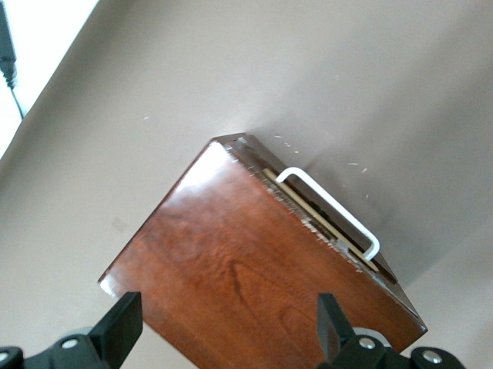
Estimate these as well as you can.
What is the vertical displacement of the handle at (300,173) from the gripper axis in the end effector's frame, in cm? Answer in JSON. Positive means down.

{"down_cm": -6.1}

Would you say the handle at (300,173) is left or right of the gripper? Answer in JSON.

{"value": "right"}

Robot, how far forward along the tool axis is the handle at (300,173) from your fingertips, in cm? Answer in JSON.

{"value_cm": 22.7}

